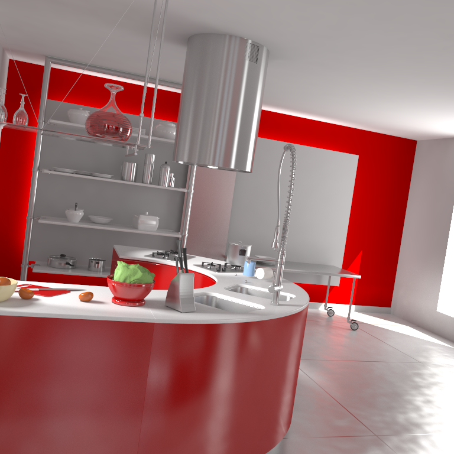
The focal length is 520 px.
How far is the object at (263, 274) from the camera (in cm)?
371.5
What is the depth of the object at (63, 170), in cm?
548.2
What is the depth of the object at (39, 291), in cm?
251.5
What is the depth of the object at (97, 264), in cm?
577.5
